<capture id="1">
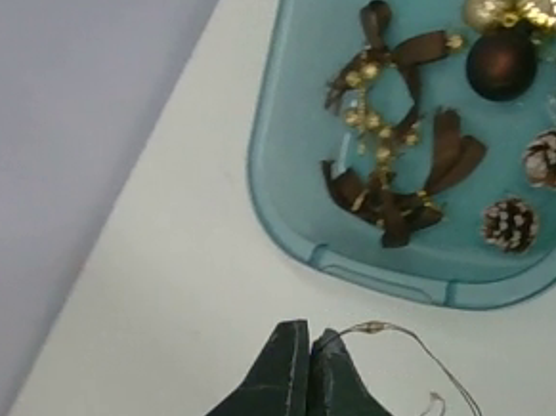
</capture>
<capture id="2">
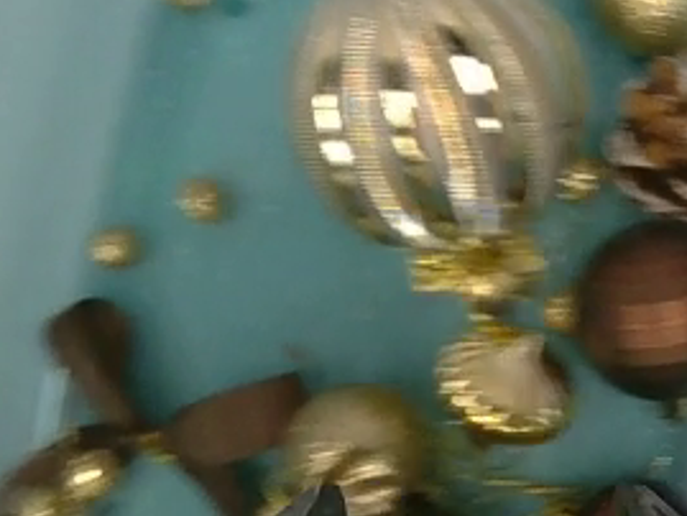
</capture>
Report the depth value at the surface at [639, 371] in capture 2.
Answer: 24.6 centimetres
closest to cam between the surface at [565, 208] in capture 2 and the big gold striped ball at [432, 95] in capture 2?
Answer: the big gold striped ball at [432, 95] in capture 2
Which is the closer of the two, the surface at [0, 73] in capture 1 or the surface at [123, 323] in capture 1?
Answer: the surface at [0, 73] in capture 1
